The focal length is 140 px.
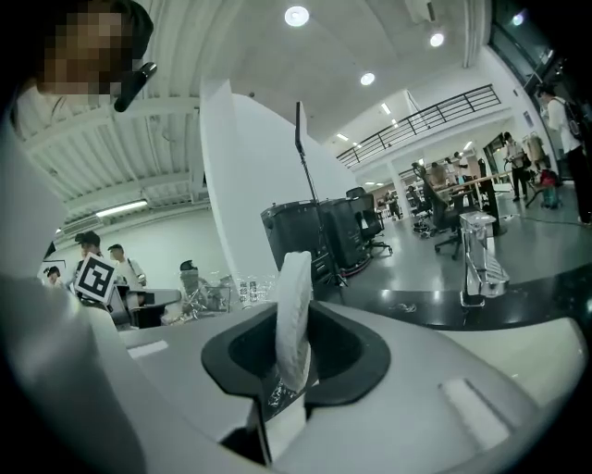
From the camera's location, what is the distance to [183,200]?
3120 mm

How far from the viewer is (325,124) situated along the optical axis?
5.169 metres

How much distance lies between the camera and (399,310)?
0.787 ft

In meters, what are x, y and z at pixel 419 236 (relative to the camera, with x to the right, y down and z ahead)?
(2.282, 0.052, 2.164)

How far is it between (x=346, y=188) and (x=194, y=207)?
3959 mm

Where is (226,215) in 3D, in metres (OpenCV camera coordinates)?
(-0.394, -0.101, 0.707)

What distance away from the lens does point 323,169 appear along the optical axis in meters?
2.734

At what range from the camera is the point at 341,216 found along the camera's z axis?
69.42 inches

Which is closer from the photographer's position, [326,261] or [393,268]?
[326,261]

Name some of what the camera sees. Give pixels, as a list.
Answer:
- white slipper (294, 306)

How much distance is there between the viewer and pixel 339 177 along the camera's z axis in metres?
3.138

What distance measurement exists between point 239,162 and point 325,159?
2.631 metres

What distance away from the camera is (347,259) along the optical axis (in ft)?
5.451

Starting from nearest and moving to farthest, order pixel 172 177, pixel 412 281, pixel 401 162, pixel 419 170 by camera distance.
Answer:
1. pixel 412 281
2. pixel 419 170
3. pixel 172 177
4. pixel 401 162

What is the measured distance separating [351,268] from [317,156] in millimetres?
2372

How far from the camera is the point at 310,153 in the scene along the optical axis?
263.2 centimetres

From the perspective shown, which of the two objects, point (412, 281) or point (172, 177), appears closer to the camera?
point (412, 281)

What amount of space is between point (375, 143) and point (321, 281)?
6035 millimetres
